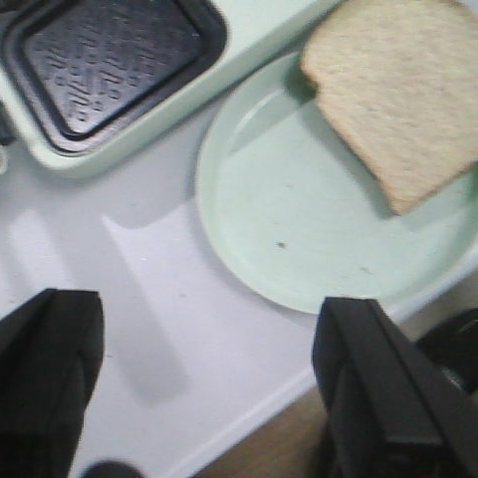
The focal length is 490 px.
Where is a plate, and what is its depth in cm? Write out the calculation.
Pixel: (298, 218)
Endpoints: (207, 135), (451, 267)
Apparent span = √((451 − 207)² + (267 − 135)²) = 277 px
Actual span ≈ 17.5 cm
Distance from the camera = focal length × actual span / apparent span = 490 × 17.5 / 277 = 31.0 cm
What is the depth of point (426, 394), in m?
0.078
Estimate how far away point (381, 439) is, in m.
0.072
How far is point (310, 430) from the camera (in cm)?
101.6
